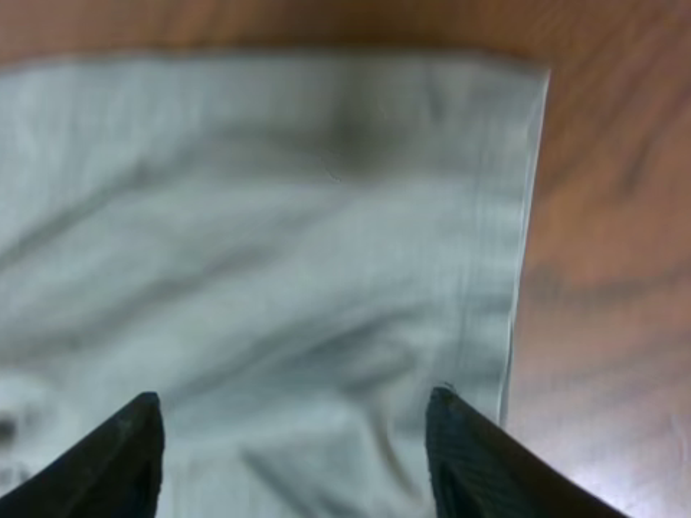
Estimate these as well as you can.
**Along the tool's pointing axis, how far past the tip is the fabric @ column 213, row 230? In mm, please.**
163

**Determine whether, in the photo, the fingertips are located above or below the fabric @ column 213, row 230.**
below

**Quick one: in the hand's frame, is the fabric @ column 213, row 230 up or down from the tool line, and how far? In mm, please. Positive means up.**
-21

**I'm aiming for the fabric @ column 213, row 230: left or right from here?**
left

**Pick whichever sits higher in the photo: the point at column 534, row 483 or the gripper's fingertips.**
the gripper's fingertips

